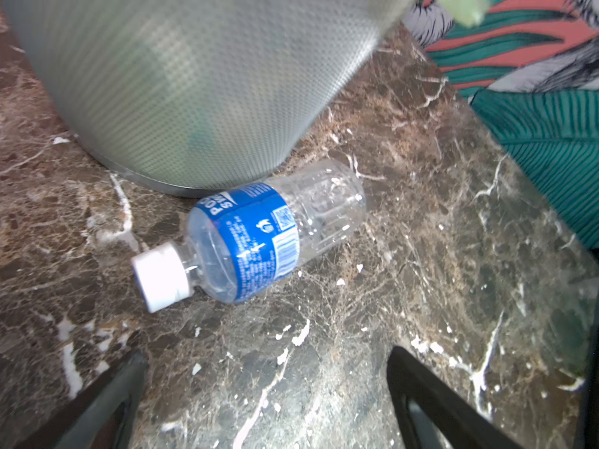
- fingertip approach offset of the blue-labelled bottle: 6.1 centimeters.
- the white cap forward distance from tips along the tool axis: 4.4 centimeters.
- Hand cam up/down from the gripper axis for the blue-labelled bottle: Up.
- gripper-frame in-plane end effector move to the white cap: 5.3 centimeters to the left, then 0.9 centimeters up.
